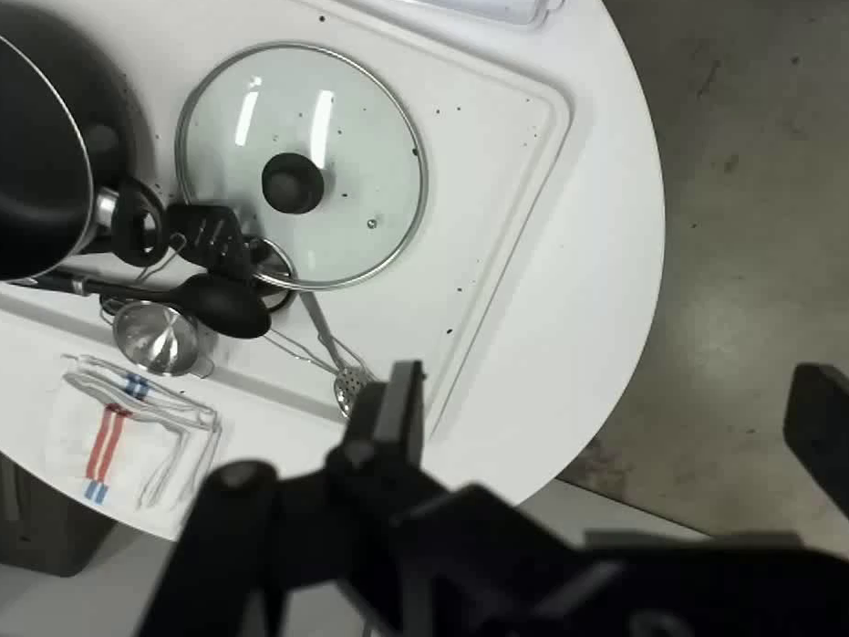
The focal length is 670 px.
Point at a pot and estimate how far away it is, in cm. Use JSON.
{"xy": [20, 195], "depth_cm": 67.8}
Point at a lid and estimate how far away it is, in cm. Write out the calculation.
Location: (295, 138)
Edges: (218, 68), (391, 259)
Size in pixels = √((391 − 218)² + (259 − 68)²) = 258 px
Real size ≈ 23.9 cm
Depth = focal length × real size / size in pixels = 670 × 23.9 / 258 = 62.1 cm
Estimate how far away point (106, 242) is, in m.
0.680
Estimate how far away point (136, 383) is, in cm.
78.7
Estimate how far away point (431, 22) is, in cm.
58.5
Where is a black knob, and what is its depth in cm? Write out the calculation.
Location: (291, 174)
Edges: (262, 183), (324, 183)
Size in pixels = 324 − 262 = 62 px
Real size ≈ 5.6 cm
Depth = focal length × real size / size in pixels = 670 × 5.6 / 62 = 60.5 cm
